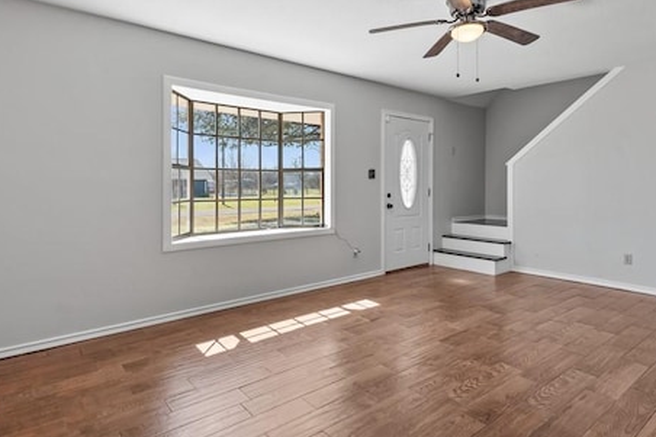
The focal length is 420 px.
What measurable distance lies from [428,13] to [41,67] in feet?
9.53

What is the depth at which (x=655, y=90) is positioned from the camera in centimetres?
438

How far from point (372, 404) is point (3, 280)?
2655 millimetres

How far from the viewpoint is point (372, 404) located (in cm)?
230

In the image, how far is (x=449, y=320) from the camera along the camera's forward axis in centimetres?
370

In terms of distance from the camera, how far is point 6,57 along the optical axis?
2894mm

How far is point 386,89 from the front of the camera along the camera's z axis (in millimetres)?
5489

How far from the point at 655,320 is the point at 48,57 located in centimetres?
537

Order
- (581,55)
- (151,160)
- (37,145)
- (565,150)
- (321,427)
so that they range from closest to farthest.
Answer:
(321,427), (37,145), (151,160), (581,55), (565,150)

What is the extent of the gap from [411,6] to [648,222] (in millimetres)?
3580

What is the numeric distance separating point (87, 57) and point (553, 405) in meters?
3.93

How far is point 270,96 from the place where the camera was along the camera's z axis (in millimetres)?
4324

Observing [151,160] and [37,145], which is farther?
[151,160]

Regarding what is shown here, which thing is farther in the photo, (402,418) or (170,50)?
(170,50)

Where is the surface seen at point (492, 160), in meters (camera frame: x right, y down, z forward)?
(2.76, -0.98, 6.97)

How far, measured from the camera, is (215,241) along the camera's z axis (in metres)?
3.98

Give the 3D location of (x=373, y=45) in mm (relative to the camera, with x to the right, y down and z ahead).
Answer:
(433, -1638, 3925)

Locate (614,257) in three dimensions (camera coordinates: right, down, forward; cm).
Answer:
(329, 45, 477)

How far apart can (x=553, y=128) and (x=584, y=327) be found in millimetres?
2753

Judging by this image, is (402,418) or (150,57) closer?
(402,418)

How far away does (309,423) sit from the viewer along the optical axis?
7.00 feet

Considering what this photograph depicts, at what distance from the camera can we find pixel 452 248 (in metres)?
6.27

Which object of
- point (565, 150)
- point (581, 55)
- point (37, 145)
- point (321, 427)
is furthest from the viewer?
point (565, 150)
